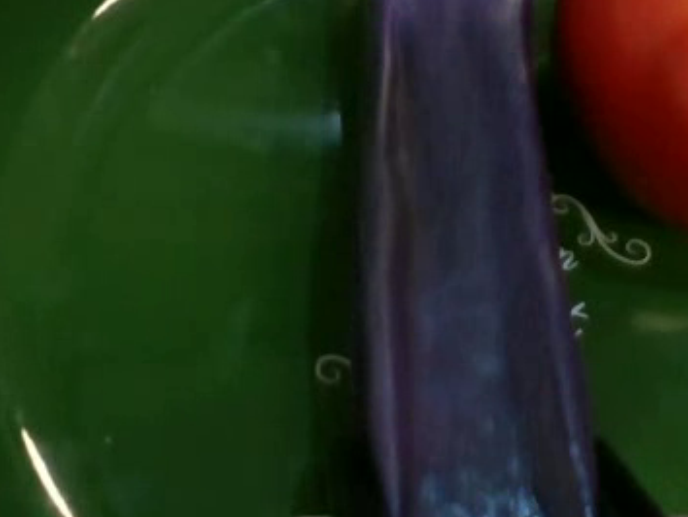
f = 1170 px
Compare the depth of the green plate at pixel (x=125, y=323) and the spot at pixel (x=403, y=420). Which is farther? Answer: The green plate at pixel (x=125, y=323).
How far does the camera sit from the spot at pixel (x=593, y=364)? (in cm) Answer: 23.1 cm.
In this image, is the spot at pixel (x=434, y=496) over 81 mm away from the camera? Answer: Yes.
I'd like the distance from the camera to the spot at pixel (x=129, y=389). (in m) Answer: 0.217 m.
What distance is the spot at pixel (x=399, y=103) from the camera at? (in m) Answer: 0.182 m.
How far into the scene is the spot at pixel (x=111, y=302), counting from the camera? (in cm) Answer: 22.2 cm.
